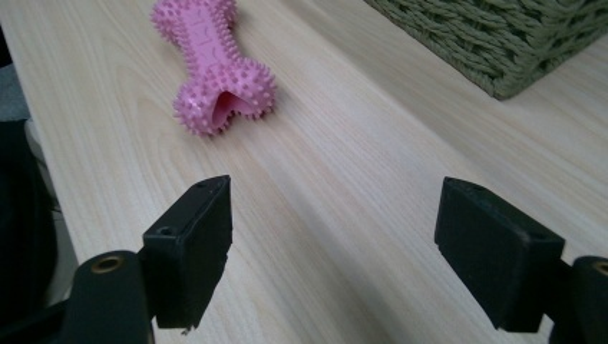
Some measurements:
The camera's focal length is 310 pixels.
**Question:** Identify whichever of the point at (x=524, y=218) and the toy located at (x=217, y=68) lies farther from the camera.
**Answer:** toy located at (x=217, y=68)

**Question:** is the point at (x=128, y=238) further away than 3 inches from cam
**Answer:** yes

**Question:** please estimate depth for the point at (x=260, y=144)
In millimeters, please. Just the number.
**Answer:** 180

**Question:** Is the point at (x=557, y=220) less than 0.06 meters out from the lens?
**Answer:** no

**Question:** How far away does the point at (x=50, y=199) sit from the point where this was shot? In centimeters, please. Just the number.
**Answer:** 26.8

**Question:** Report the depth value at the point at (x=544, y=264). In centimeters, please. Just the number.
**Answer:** 6.4

